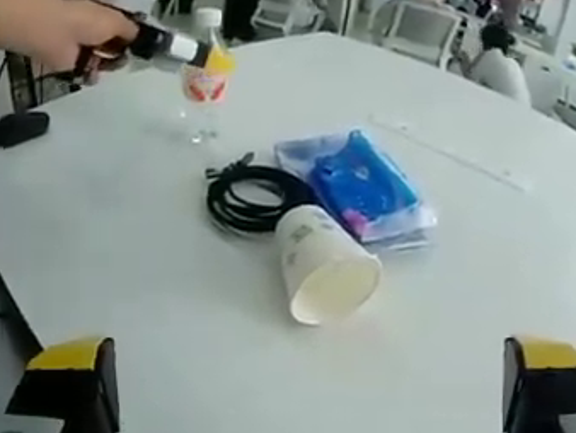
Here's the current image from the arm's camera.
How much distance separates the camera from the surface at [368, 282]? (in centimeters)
26.9 centimeters
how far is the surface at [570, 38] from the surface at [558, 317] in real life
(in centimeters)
541.1 centimeters
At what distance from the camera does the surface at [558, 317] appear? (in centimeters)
29.3 centimeters
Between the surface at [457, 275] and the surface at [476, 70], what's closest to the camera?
the surface at [457, 275]
